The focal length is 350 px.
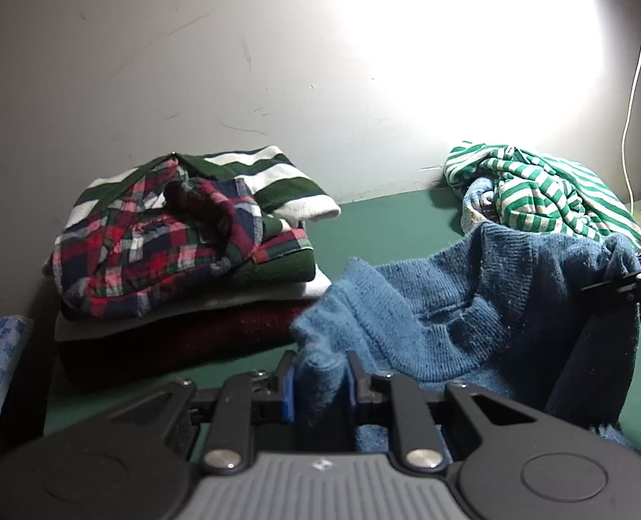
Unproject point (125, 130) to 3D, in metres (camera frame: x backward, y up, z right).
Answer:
(-0.357, 0.164, -0.242)

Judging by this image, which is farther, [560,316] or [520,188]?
[520,188]

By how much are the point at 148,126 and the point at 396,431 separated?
1.407 feet

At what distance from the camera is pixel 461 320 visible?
0.211 meters

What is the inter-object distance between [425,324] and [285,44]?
365 mm

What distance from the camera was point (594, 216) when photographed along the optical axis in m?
0.365

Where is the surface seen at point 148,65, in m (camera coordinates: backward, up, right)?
(-0.325, 0.234, -0.204)

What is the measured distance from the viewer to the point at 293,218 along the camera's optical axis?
0.277 m

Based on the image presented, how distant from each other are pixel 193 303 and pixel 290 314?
82mm

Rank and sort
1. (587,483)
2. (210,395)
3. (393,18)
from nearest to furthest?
(587,483), (210,395), (393,18)

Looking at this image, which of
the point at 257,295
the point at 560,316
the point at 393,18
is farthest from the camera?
the point at 393,18

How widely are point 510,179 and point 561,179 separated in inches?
3.32

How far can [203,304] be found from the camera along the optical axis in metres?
0.252

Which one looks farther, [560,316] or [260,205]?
[260,205]

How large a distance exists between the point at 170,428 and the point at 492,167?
0.465m

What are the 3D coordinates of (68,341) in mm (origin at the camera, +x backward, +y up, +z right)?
(-233, -68, -219)

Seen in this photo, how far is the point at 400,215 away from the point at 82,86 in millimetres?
463

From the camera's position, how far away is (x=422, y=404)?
0.084 meters

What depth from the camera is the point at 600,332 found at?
0.151 meters

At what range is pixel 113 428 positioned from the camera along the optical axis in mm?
61

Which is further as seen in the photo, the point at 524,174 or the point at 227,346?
the point at 524,174

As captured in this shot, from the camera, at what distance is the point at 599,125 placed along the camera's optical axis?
1.995ft

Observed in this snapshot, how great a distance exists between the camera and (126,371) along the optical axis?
25.5 cm
